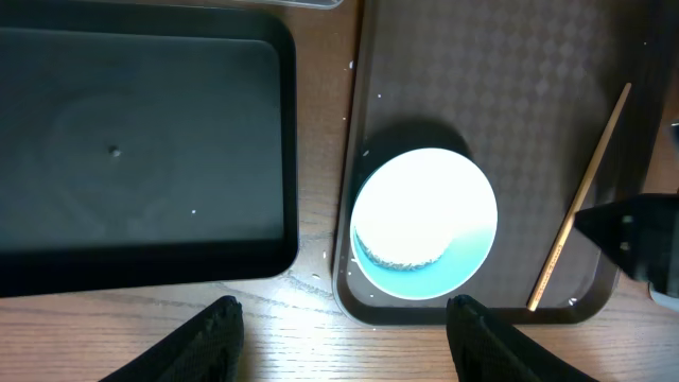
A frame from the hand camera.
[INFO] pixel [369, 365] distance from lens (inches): 13.2
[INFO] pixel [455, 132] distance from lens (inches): 12.0
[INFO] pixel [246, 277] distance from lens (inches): 10.0
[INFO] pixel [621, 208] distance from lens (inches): 10.7
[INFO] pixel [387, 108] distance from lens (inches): 11.4
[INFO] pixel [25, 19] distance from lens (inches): 8.9
